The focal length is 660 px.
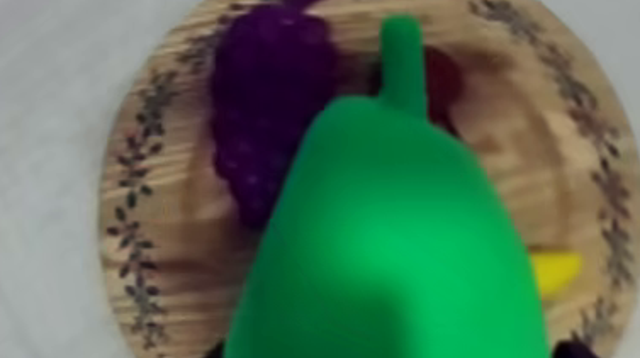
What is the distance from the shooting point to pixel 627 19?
14.57 inches

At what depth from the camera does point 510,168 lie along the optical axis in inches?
14.06

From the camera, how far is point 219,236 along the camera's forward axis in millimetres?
350

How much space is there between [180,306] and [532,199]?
0.660 feet

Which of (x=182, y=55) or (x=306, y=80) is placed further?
(x=182, y=55)

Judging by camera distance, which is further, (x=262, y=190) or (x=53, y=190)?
(x=53, y=190)

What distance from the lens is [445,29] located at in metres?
0.361

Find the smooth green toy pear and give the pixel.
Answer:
(381, 284)

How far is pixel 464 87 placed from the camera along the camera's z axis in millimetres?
360

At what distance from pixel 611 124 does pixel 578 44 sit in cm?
5.1

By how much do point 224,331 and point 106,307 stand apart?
0.227 ft

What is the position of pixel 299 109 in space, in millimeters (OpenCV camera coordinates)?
(-10, -33, 314)

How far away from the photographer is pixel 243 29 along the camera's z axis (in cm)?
32.0

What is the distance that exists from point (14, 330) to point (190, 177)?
0.453ft

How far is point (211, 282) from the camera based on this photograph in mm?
347

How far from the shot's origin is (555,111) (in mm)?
356

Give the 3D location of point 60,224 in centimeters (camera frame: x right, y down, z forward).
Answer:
(-14.7, 2.4, 35.1)
